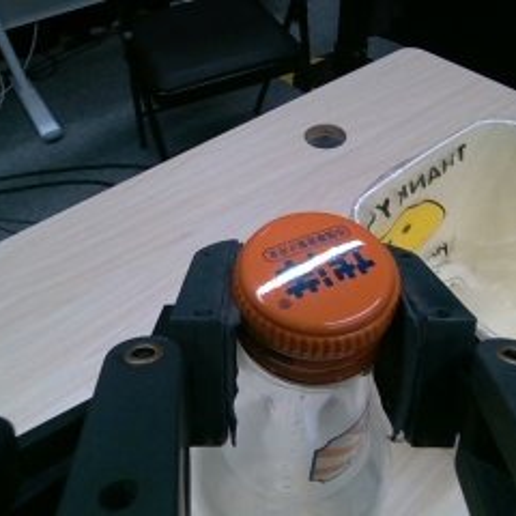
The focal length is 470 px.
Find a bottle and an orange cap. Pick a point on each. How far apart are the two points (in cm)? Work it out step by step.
Bottle: pixel (299, 467), depth ≈ 9.6 cm
Orange cap: pixel (317, 278), depth ≈ 8.4 cm
Offset across the image ≈ 4.0 cm
Depth offset = 9.6 − 8.4 = 1.2 cm
Total distance = √(offset across the image² + depth offset²) = √(4.0² + 1.2²) = 4.2 cm
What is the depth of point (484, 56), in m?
1.458
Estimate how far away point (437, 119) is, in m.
0.564
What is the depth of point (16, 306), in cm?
41.6
